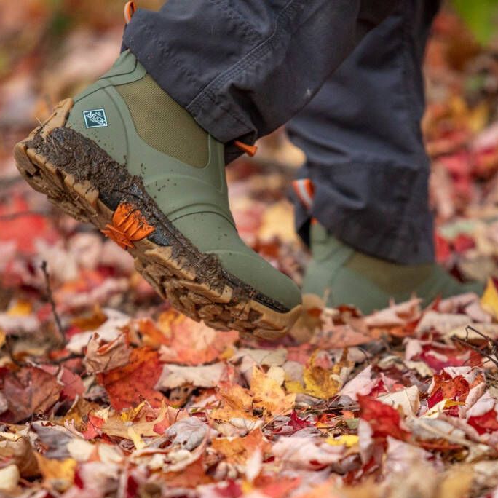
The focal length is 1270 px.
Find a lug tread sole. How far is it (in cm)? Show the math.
Pixel: (149, 253)
Endpoints: (16, 144), (274, 338)
Size in pixels = sqrt((274 - 16)^2 + (338 - 144)^2) = 323 px
True size ≈ 29.8 cm
Depth = focal length * true size / size in pixels = 1270 * 29.8 / 323 = 117.2 cm
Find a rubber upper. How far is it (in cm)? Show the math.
Pixel: (178, 183)
Endpoints: (92, 85), (291, 308)
Size in pixels = sqrt((291 - 92)^2 + (308 - 85)^2) = 299 px
True size ≈ 27.3 cm
Depth = focal length * true size / size in pixels = 1270 * 27.3 / 299 = 116.0 cm
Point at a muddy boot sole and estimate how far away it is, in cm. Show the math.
Pixel: (143, 229)
Endpoints: (29, 135), (274, 338)
Size in pixels = sqrt((274 - 29)^2 + (338 - 135)^2) = 318 px
True size ≈ 29.0 cm
Depth = focal length * true size / size in pixels = 1270 * 29.0 / 318 = 115.8 cm
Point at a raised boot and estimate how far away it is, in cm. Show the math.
Pixel: (156, 199)
Endpoints: (67, 100), (281, 334)
Size in pixels = sqrt((281 - 67)^2 + (334 - 100)^2) = 317 px
True size ≈ 28.9 cm
Depth = focal length * true size / size in pixels = 1270 * 28.9 / 317 = 115.8 cm
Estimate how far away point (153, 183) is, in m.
1.16
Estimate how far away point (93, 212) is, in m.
1.17
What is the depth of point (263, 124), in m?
1.17
